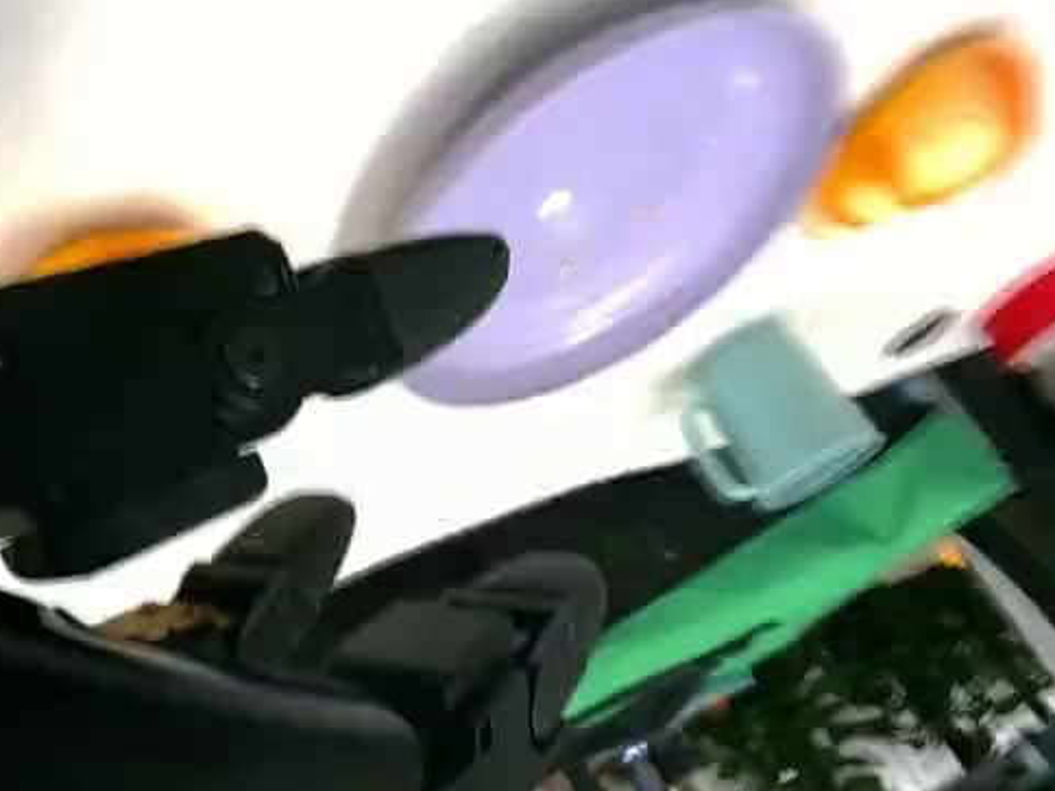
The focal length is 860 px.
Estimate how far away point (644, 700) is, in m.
1.277
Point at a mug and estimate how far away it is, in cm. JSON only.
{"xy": [794, 432], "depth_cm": 49.9}
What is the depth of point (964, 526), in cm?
138.6
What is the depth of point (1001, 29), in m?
0.359
